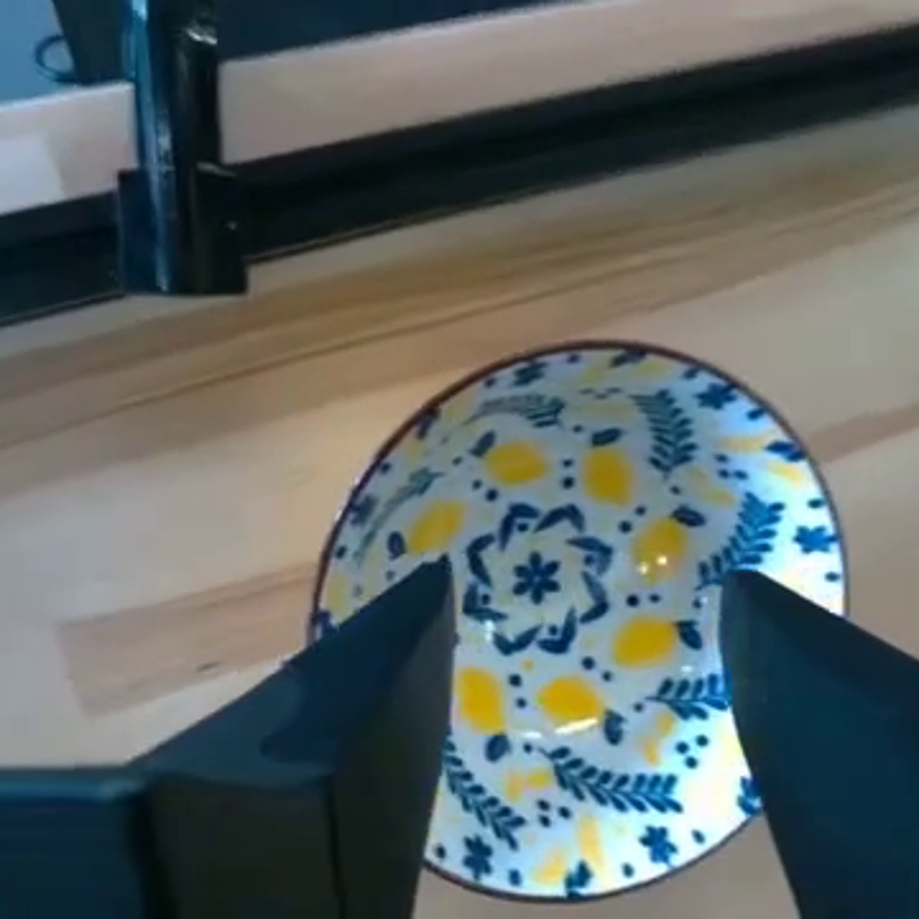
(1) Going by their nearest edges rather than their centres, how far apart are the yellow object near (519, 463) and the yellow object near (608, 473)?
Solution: roughly 0.011 m
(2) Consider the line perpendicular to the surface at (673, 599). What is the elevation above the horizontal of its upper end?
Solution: roughly 54°
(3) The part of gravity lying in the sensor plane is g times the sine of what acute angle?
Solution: roughly 13°
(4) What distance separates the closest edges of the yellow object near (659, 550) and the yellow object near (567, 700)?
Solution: roughly 0.031 m
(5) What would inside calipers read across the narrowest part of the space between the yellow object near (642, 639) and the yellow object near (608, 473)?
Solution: roughly 0.031 m
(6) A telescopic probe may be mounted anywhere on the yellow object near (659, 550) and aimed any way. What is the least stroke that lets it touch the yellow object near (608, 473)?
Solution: roughly 0.009 m
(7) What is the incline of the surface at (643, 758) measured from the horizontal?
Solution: roughly 65°
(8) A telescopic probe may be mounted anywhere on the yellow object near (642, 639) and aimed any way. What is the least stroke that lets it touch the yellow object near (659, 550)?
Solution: roughly 0.010 m
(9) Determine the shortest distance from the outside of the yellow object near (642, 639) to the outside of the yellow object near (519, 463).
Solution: roughly 0.046 m
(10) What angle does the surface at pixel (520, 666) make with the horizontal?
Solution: roughly 24°
